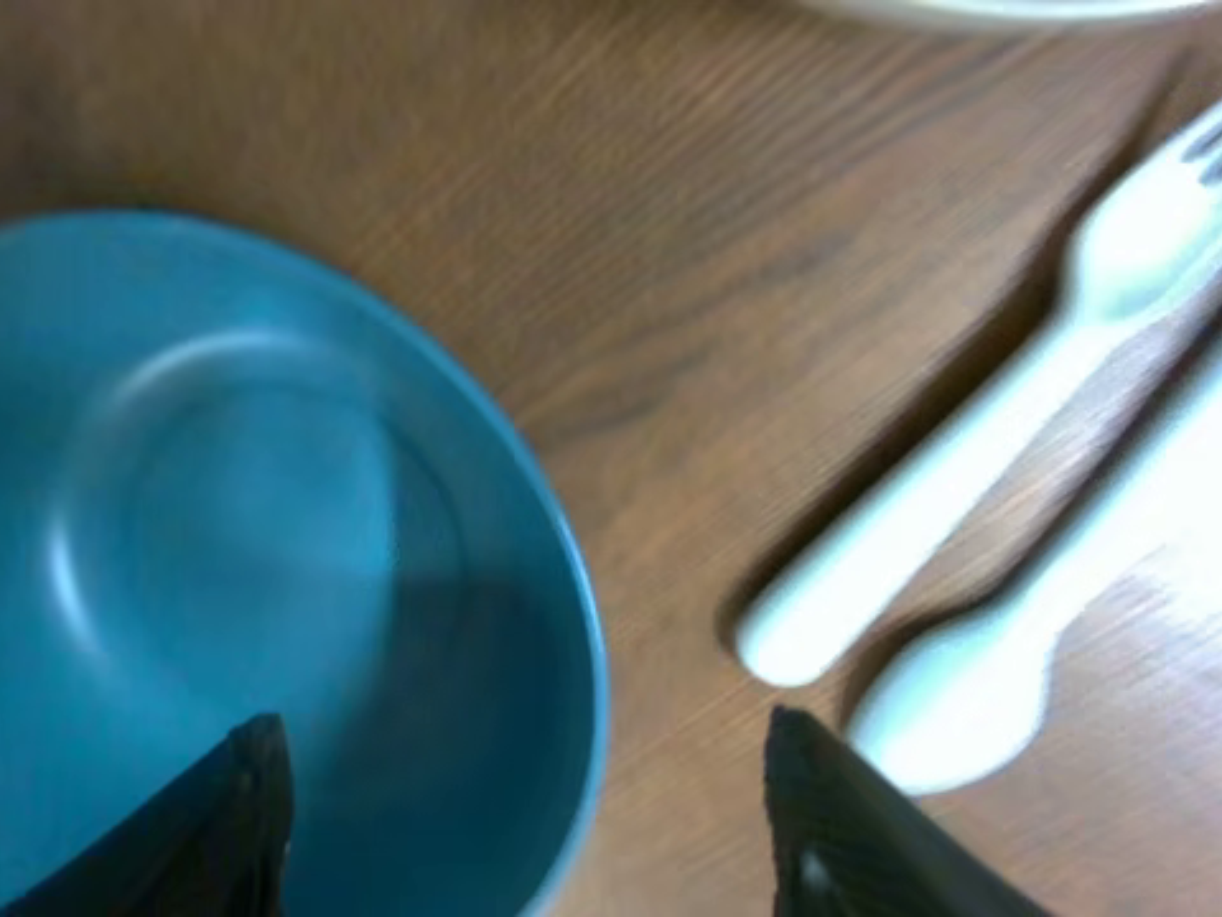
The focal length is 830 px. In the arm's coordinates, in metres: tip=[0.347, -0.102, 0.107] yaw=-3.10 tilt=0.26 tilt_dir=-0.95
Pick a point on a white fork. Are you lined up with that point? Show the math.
White fork: at (1157, 240)
Where the gripper would land: (573, 503)
Offset right in the picture ≈ 0.117 m
Offset up in the picture ≈ 0.063 m
Picture right, in the arm's axes = (cos(yaw), sin(yaw)) = (cos(-3.10), sin(-3.10)) = (-0.999, -0.042)
Picture up, in the arm's axes = (-sin(yaw), cos(yaw)) = (0.042, -0.999)
Move = offset right × picture right + offset up × picture up = 0.117 × (-0.999, -0.042) + 0.063 × (0.042, -0.999) = (-0.114, -0.068) m
New position = tip + move = (0.347, -0.102) + (-0.114, -0.068) = (0.233, -0.170) m
Length of the move = √((-0.114)² + (-0.068)²) = 0.133 m
Lined up (within 0.02 m)? 0.133 ≥ 0.02, so no
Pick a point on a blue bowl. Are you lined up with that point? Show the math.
Blue bowl: at (166, 510)
Where the gripper would land: (573, 503)
Offset right in the picture ≈ -0.106 m
Offset up in the picture ≈ -0.007 m
Picture right, in the arm's axes = (cos(yaw), sin(yaw)) = (cos(-3.10), sin(-3.10)) = (-0.999, -0.042)
Picture up, in the arm's axes = (-sin(yaw), cos(yaw)) = (0.042, -0.999)
Move = offset right × picture right + offset up × picture up = -0.106 × (-0.999, -0.042) + (-0.007) × (0.042, -0.999) = (0.106, 0.011) m
New position = tip + move = (0.347, -0.102) + (0.106, 0.011) = (0.453, -0.091) m
Length of the move = √(0.106² + 0.011²) = 0.107 m
Lined up (within 0.02 m)? 0.107 ≥ 0.02, so no
